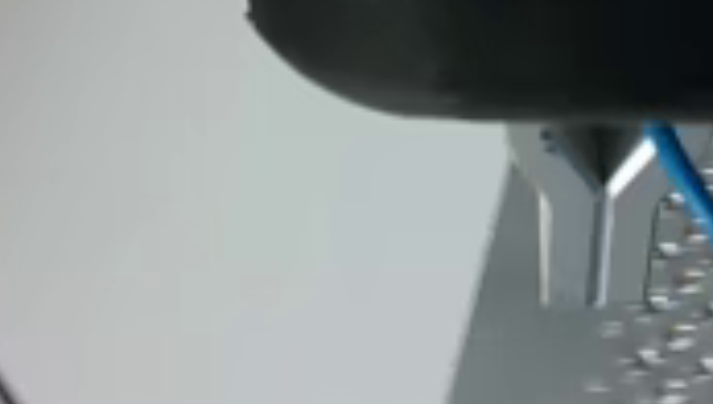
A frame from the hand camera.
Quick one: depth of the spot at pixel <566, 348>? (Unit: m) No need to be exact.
0.40m or so.
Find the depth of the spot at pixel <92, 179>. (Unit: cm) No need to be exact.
Around 51cm.
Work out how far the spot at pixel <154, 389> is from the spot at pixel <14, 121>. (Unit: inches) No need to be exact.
6in
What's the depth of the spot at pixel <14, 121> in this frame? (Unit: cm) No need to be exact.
54cm from the camera.
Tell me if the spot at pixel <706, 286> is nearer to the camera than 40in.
yes
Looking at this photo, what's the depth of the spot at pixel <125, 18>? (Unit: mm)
I'd say 560mm.
